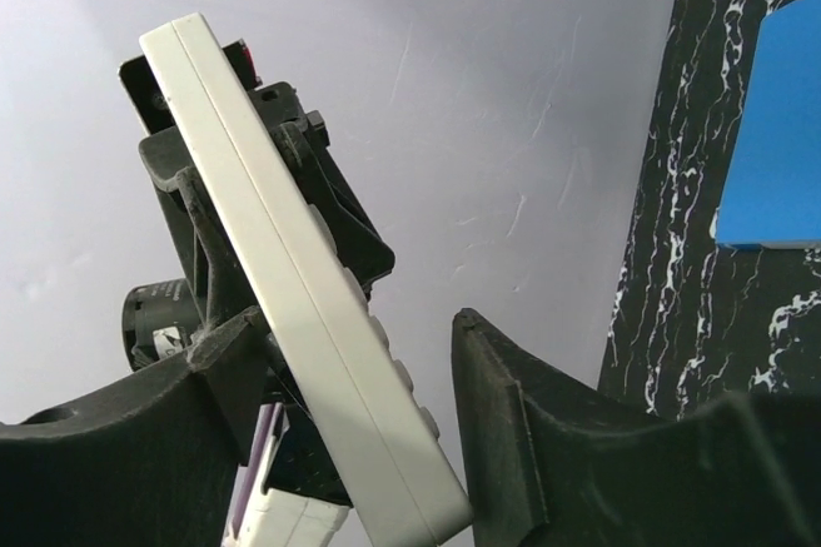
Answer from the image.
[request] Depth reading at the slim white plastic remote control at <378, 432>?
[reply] Around 10.1 centimeters.
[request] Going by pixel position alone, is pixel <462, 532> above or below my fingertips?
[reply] Below.
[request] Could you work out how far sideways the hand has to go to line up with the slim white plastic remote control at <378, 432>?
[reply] Right 0.6 centimeters.
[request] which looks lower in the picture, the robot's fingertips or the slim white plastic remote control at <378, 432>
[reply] The slim white plastic remote control at <378, 432>.
